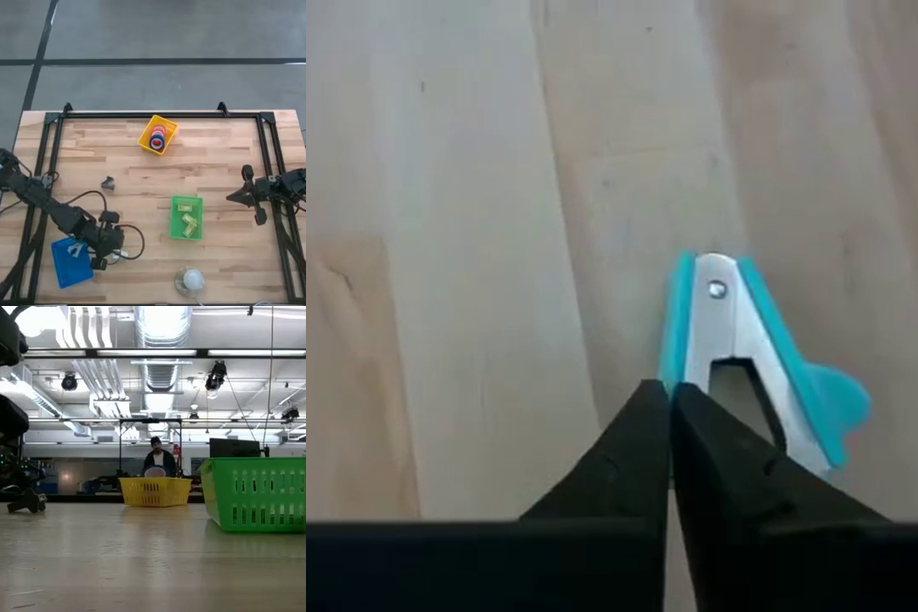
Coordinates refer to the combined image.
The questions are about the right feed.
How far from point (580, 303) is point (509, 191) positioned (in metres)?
0.041

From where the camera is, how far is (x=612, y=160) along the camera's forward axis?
0.580ft

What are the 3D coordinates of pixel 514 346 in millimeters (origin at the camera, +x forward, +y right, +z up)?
(160, -28, -12)

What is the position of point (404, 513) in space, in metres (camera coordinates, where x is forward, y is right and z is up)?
(0.147, -0.056, -0.056)

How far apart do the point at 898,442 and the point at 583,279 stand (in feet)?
0.360

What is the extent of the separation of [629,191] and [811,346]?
75 mm

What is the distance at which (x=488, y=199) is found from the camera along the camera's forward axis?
0.554ft

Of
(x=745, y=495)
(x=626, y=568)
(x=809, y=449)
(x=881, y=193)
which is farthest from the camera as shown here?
(x=881, y=193)

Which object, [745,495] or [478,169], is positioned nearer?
[745,495]

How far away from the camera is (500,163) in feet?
0.565

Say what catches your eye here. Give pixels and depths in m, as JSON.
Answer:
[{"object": "teal staple remover", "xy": [760, 361], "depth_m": 0.139}]

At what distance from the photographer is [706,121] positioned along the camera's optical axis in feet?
0.604

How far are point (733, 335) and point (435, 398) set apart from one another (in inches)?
3.29

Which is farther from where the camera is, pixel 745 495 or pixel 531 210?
pixel 531 210

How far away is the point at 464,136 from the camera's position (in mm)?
173

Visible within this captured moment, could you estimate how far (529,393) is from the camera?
158 mm

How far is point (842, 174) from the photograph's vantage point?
0.611 feet

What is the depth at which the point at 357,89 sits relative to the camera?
17.4cm
